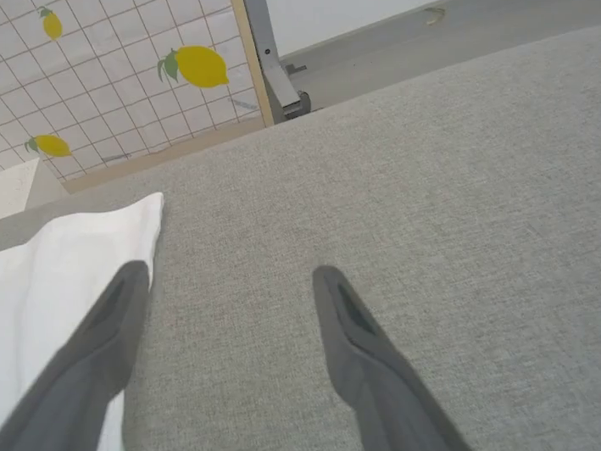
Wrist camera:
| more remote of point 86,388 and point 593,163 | point 593,163 |
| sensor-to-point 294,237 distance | 0.235 metres |
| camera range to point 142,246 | 0.242 metres |
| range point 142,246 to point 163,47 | 0.575 metres |
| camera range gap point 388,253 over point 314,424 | 0.051 metres |
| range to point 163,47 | 0.698 metres |
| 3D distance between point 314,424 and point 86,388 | 0.120 metres |
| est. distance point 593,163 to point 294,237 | 0.154 metres |
